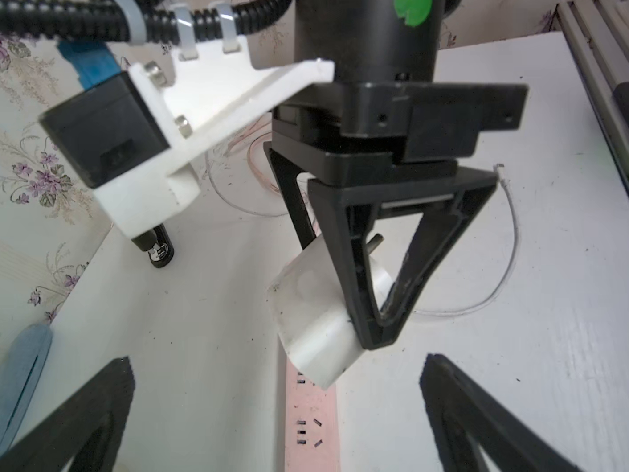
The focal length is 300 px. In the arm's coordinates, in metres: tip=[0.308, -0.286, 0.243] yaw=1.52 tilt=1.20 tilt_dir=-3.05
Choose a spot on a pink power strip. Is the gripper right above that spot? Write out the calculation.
Pink power strip: at (312, 428)
Spot straight below the gripper: (371, 435)
Gap right in the picture ≈ -0.045 m
Gap up in the picture ≈ 0.005 m
Picture right, in the arm's axes = (cos(yaw), sin(yaw)) = (cos(1.52), sin(1.52)) = (0.051, 0.999)
Picture up, in the arm's axes = (-sin(yaw), cos(yaw)) = (-0.999, 0.051)
Move = gap right · picture right + gap up · picture up = -0.045 · (0.051, 0.999) + 0.005 · (-0.999, 0.051) = (-0.007, -0.045) m
Target = tip + move = (0.308, -0.286) + (-0.007, -0.045) = (0.301, -0.331) m
Length of the move = √((-0.007)² + (-0.045)²) = 0.046 m
Lined up (within 0.02 m)? 0.046 ≥ 0.02, so no
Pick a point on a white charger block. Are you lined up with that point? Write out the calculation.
White charger block: at (314, 330)
Spot straight below the gripper: (371, 435)
Gap right in the picture ≈ 0.003 m
Gap up in the picture ≈ 0.023 m
Picture right, in the arm's axes = (cos(yaw), sin(yaw)) = (cos(1.52), sin(1.52)) = (0.051, 0.999)
Picture up, in the arm's axes = (-sin(yaw), cos(yaw)) = (-0.999, 0.051)
Move = gap right · picture right + gap up · picture up = 0.003 · (0.051, 0.999) + 0.023 · (-0.999, 0.051) = (-0.023, 0.004) m
Target = tip + move = (0.308, -0.286) + (-0.023, 0.004) = (0.285, -0.282) m
Length of the move = √((-0.023)² + 0.004²) = 0.023 m
Lined up (within 0.02 m)? 0.023 ≥ 0.02, so no
